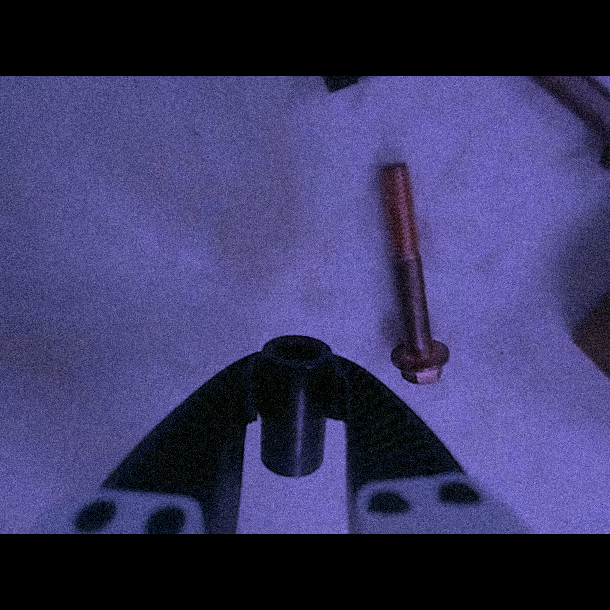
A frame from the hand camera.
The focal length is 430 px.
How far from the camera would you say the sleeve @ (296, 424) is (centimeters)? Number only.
12.3
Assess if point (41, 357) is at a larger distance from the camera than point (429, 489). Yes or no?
yes
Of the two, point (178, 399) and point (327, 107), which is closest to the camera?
point (327, 107)
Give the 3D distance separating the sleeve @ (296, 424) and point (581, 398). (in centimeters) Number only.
11.6
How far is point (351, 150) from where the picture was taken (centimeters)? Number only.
13.2
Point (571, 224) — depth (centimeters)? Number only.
13.8
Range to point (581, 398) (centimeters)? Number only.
16.6
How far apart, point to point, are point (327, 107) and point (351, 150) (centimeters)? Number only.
1.4
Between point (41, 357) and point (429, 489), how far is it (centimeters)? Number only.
15.8
